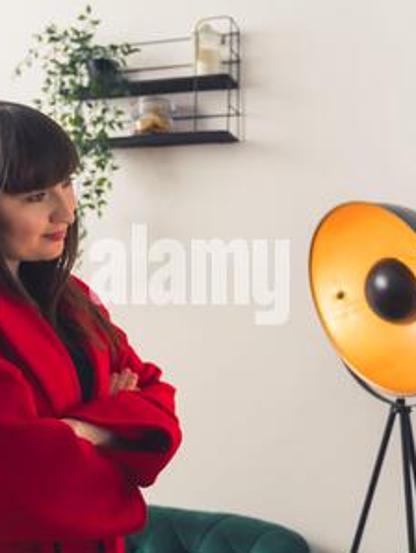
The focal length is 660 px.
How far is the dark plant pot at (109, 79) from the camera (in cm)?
180.4
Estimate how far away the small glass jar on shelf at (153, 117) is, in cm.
177.2
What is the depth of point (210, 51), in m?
1.734
